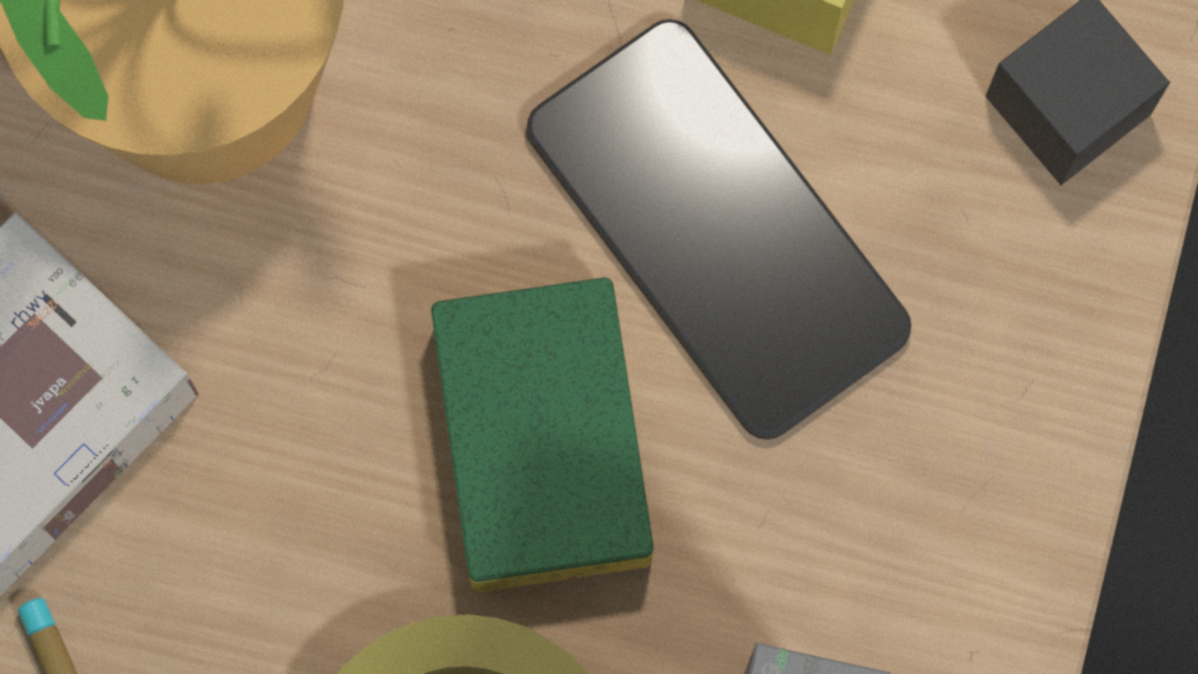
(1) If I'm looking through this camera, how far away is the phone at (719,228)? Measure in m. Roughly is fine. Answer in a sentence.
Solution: Its depth is about 1.2m.
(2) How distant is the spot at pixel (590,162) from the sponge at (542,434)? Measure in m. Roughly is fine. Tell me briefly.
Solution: Roughly 0.1m.
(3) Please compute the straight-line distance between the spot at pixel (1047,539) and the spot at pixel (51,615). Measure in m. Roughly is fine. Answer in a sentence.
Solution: It comes to 0.3m.
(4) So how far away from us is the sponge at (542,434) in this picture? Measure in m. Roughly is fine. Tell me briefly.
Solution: 1.2m from the camera.
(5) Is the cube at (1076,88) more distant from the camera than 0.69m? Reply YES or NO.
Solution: YES
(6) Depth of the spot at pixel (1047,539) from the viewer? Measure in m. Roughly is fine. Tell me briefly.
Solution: 1.2m, roughly.
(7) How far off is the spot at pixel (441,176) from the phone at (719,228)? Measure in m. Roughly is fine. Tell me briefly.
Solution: 0.1m or so.
